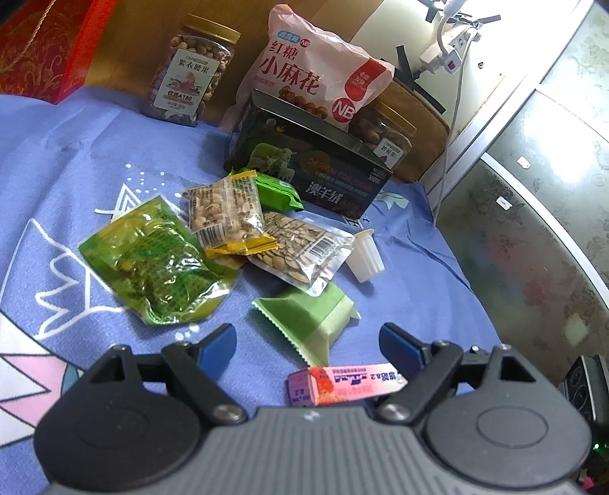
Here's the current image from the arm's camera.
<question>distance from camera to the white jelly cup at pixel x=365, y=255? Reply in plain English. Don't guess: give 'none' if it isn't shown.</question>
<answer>Roughly 28.2 centimeters from the viewpoint.</answer>
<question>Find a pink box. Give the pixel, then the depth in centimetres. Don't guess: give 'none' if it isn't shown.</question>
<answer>x=343, y=385, 15.3 centimeters</answer>
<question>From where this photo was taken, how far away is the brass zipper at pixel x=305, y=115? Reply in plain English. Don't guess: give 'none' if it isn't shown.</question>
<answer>none</answer>
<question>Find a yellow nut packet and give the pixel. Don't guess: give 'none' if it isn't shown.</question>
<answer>x=228, y=217</answer>
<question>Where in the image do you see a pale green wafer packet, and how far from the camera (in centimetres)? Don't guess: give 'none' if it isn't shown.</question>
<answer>x=308, y=316, 18.4 centimeters</answer>
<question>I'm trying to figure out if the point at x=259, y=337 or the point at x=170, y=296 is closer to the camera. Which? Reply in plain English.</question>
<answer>The point at x=170, y=296.</answer>
